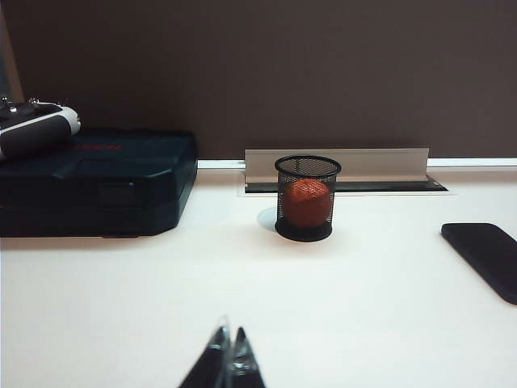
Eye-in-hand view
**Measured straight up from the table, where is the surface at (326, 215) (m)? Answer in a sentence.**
Its height is 0.028 metres.

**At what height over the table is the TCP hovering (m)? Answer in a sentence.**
I'd estimate 0.179 metres.

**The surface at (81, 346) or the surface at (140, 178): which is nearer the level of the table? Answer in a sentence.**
The surface at (81, 346) is lower.

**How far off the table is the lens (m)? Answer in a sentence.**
It's 0.251 metres up.

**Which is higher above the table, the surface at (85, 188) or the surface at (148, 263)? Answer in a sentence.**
It's the surface at (85, 188).

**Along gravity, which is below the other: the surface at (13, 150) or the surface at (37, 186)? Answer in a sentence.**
The surface at (37, 186) is lower.

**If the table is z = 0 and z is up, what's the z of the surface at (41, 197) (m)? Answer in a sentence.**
Its height is 0.063 metres.

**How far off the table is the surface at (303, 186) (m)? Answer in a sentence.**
It's 0.071 metres up.

